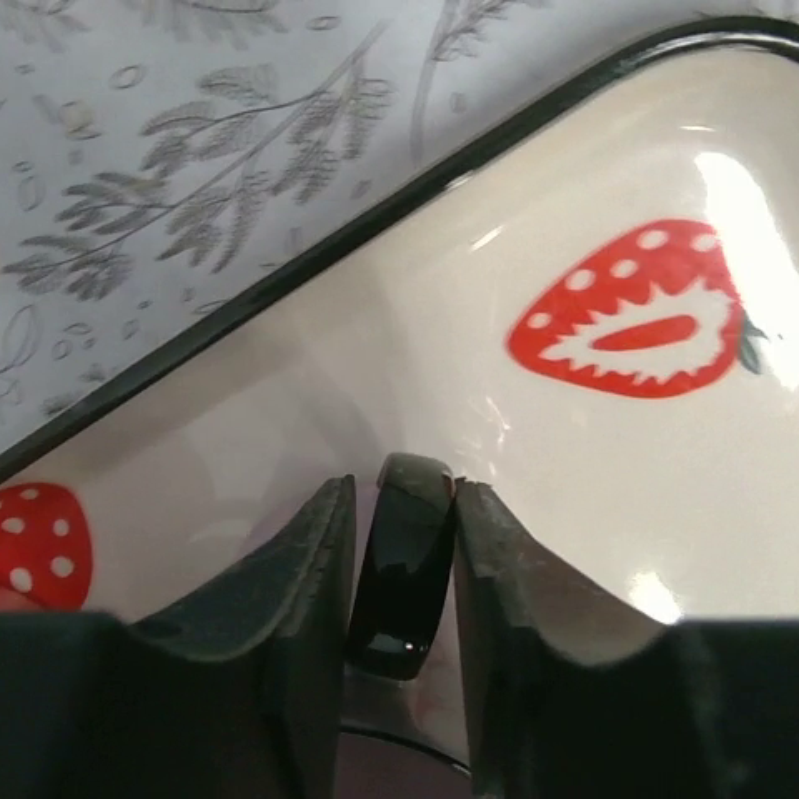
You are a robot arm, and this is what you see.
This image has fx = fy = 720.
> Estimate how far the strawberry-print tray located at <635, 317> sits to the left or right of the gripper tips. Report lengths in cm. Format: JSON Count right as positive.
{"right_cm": 5.4}
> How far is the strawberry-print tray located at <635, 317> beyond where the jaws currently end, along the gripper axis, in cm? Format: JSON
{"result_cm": 4.9}
